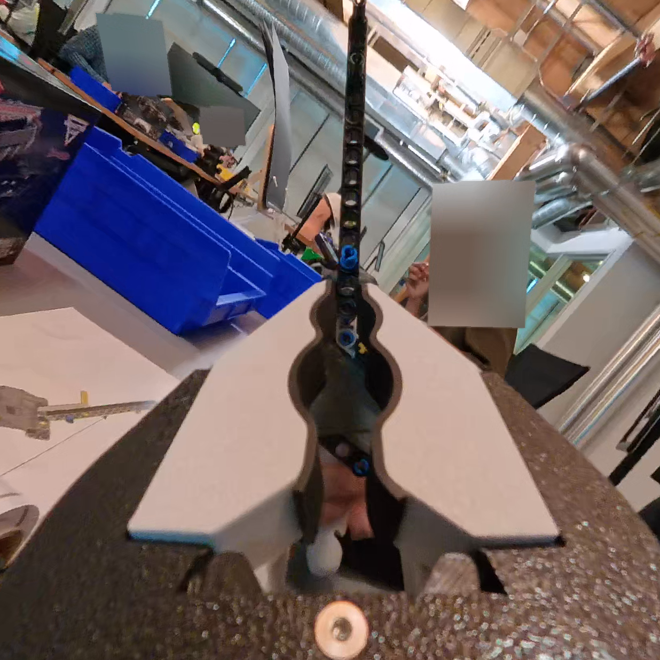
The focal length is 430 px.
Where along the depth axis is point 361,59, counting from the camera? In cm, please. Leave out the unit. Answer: 13.2
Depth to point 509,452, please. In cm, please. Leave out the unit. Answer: 7.6
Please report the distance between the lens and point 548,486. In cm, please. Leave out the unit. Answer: 7.0
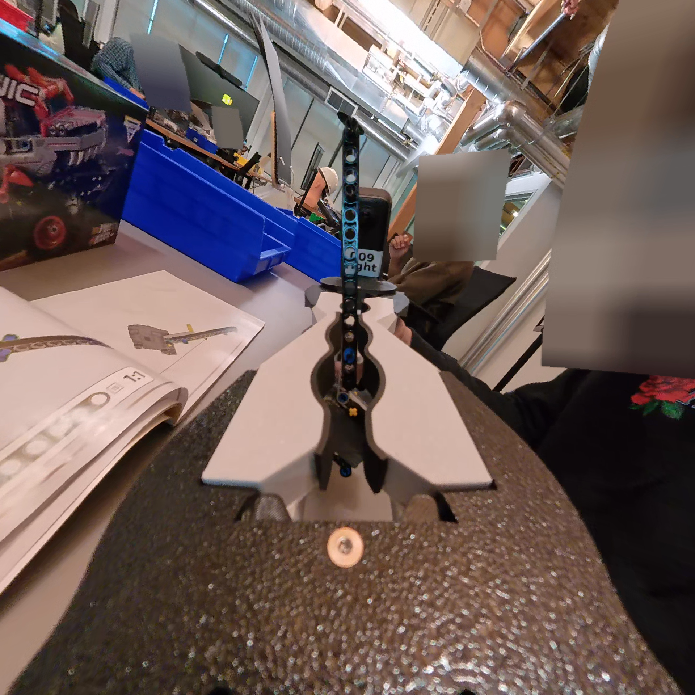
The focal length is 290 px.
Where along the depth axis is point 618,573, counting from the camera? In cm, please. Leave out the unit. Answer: 22.1
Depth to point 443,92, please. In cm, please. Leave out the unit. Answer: 355.3
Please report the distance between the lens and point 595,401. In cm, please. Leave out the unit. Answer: 31.8
